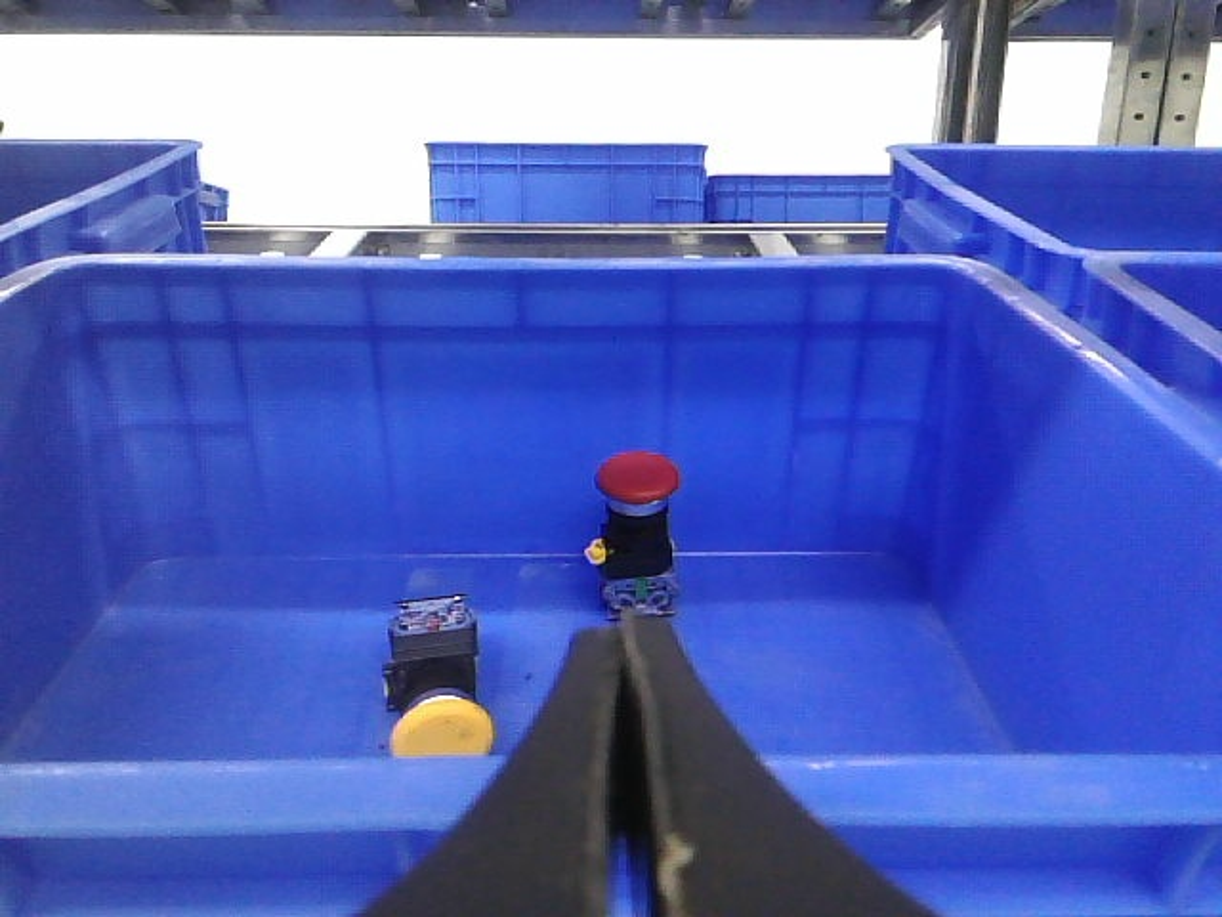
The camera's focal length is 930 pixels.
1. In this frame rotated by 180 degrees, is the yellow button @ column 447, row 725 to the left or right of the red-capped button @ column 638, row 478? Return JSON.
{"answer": "right"}
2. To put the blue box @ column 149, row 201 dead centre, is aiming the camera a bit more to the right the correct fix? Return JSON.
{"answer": "no"}
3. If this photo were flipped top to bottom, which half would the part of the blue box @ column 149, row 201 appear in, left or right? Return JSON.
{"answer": "left"}
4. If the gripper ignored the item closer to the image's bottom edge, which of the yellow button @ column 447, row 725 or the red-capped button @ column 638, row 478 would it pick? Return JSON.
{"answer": "the red-capped button"}
